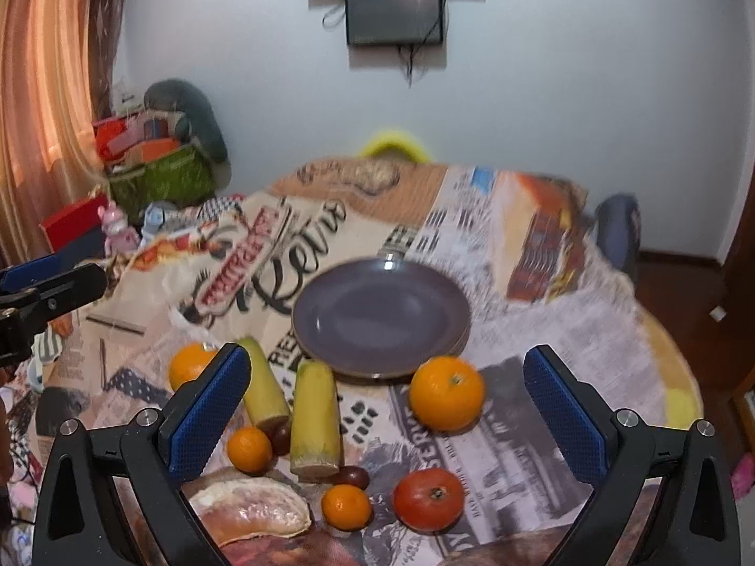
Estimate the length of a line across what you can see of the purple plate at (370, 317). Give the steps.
True size ≈ 19.2 cm
Opposite edges: (293, 328), (469, 307)
Apparent size = √((469 − 293)² + (328 − 307)²) = 177 px
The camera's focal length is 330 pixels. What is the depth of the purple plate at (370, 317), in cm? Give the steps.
Distance from the camera = focal length × true size / apparent size = 330 × 19.2 / 177 = 35.8 cm
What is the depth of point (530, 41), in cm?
103.2
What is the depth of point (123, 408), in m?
0.23
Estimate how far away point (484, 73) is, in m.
1.15
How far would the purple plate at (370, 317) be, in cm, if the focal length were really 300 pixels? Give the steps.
Distance from the camera = focal length × true size / apparent size = 300 × 19.2 / 177 = 32.5 cm
